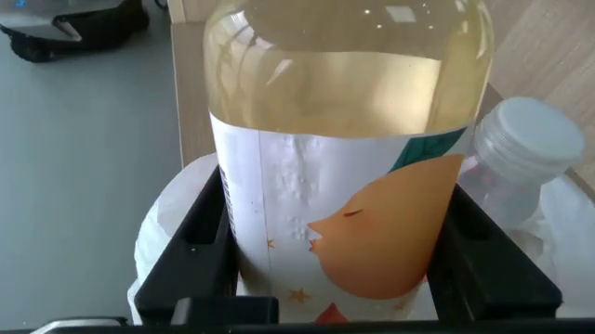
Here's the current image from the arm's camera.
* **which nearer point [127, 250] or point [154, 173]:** point [127, 250]
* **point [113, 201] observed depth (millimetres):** 921
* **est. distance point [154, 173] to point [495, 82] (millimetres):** 957
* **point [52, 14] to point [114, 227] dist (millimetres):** 960
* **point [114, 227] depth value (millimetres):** 872
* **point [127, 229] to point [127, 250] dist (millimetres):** 64
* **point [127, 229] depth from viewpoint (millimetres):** 873
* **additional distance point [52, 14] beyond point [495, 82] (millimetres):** 841
